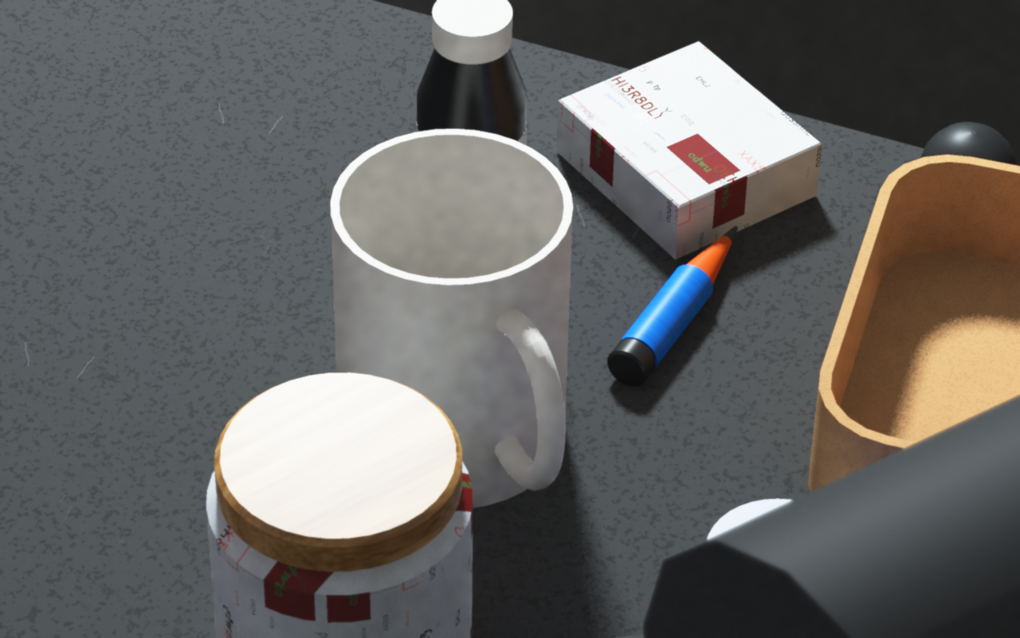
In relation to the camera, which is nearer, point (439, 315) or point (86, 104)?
point (439, 315)

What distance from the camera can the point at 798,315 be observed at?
4.047ft

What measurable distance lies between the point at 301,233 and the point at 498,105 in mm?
131

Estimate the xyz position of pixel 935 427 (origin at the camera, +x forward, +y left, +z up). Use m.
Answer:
(1.182, -0.162, -0.041)

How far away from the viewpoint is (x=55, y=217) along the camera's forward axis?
1.272 metres

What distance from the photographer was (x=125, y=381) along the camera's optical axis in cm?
120.0

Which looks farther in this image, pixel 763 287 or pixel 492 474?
pixel 763 287

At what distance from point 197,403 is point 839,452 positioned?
0.816 feet

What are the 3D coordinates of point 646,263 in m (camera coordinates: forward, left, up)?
(1.256, -0.055, 0.022)

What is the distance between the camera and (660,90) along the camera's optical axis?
129.3 cm

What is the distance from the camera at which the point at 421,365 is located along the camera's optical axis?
1.104m

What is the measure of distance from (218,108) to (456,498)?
37.9cm

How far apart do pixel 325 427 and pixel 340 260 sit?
0.112 meters

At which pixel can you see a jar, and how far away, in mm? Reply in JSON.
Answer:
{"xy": [340, 515], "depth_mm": 976}

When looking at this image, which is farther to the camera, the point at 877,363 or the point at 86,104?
the point at 86,104

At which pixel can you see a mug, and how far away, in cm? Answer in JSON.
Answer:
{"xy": [461, 324], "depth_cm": 108.9}

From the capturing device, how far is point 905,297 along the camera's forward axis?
123.8 centimetres

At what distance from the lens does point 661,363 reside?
3.975 ft

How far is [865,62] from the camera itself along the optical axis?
1706 mm
